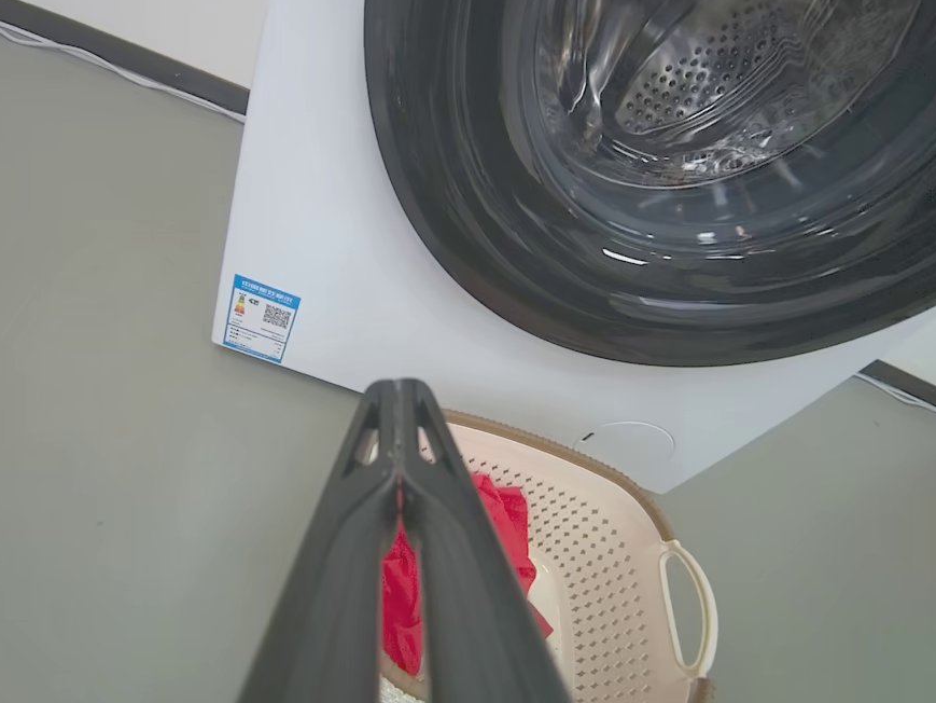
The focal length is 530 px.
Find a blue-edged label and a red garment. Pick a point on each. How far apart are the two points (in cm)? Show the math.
Blue-edged label: at (261, 317), depth ≈ 53.0 cm
Red garment: at (505, 502), depth ≈ 51.4 cm
Gap in the image plane ≈ 30.4 cm
Depth gap = 53.0 - 51.4 = 1.6 cm
Straight-line distance = √(gap in the image plane² + depth gap²) = √(30.4² + 1.6²) = 30.4 cm
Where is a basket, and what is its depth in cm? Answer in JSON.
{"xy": [601, 538], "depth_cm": 50.9}
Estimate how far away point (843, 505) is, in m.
0.770
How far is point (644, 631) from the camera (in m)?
0.432
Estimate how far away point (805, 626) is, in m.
0.606
